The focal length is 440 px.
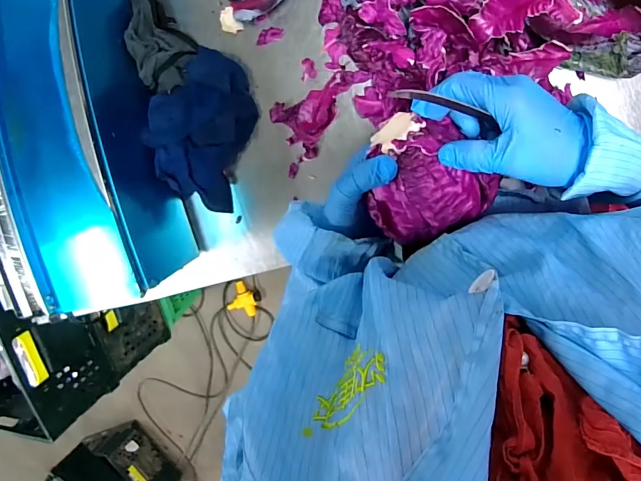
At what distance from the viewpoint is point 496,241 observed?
0.897ft

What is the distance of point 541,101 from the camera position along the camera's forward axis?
25.9cm

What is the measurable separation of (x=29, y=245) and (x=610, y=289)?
0.62 meters

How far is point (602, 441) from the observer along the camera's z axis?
13.2 cm

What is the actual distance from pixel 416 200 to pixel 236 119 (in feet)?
0.97

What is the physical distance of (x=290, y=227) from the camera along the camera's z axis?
0.37m

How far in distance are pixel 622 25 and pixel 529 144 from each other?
333 millimetres

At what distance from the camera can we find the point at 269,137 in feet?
1.83

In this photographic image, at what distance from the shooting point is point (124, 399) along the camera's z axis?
172.2cm

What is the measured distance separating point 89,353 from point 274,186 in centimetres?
69.6

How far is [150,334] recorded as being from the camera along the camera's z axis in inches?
45.72

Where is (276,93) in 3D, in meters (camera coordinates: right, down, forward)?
(-0.058, -0.190, 0.543)

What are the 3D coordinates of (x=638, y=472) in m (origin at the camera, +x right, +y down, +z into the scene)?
(0.119, 0.090, 0.116)

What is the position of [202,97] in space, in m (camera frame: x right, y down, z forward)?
(-0.146, -0.174, 0.504)

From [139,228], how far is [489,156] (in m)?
0.42

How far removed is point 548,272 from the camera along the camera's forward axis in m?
0.22

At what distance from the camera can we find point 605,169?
0.797 ft
